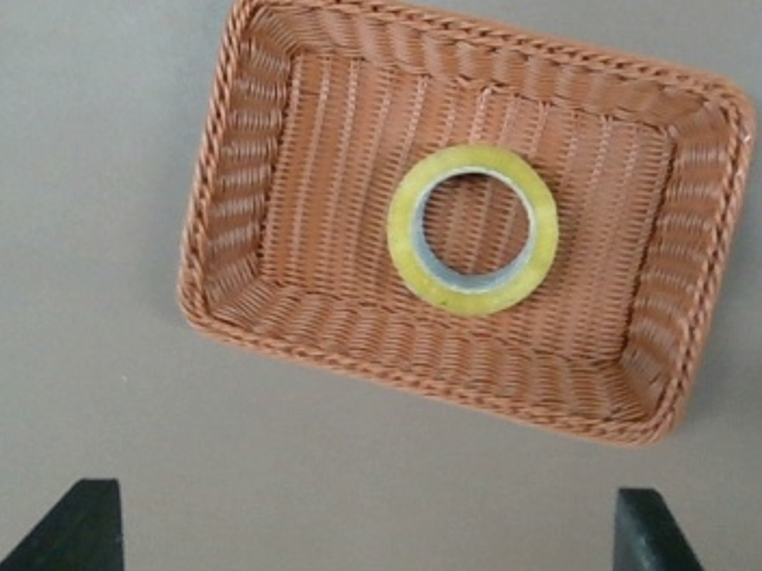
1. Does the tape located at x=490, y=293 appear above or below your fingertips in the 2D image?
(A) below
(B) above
(B) above
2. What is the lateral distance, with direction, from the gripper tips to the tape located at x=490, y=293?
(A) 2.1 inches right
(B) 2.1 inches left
(A) 2.1 inches right
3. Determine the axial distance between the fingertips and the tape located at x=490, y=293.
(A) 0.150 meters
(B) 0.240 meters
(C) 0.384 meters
(C) 0.384 meters
